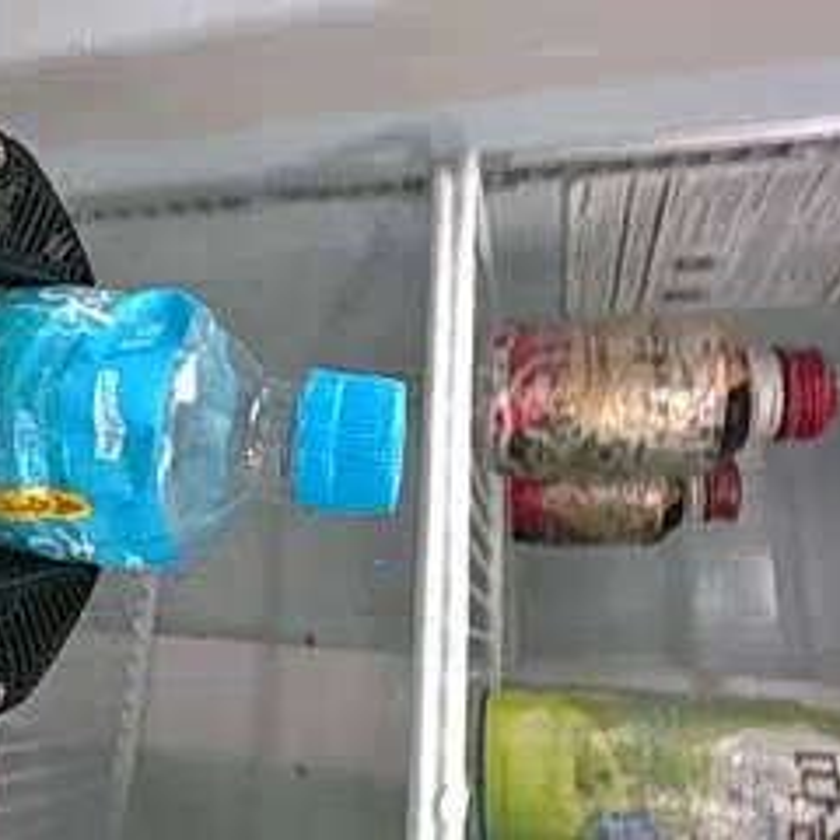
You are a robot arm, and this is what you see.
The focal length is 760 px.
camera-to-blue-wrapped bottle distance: 0.15 metres.
